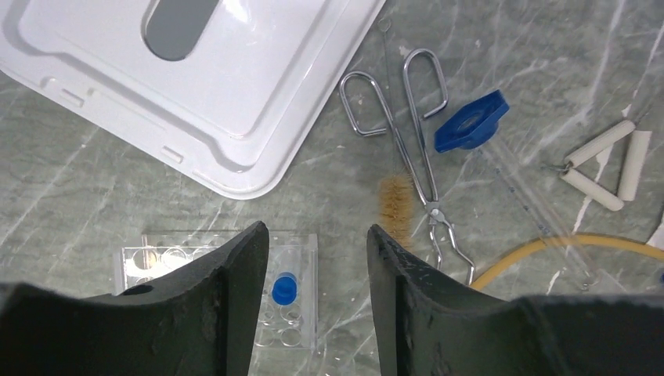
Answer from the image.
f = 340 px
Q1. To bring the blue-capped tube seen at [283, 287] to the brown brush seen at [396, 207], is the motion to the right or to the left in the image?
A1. right

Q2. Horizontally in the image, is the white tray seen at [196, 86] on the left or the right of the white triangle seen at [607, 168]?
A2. left

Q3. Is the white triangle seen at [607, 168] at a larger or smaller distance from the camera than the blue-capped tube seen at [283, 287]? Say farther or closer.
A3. farther

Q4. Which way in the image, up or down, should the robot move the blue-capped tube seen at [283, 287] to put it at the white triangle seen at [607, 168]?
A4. up

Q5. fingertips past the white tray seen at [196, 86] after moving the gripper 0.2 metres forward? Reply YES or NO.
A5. YES

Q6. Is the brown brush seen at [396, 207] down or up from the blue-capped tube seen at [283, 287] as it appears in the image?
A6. up

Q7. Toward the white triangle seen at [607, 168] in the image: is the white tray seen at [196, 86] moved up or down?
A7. down

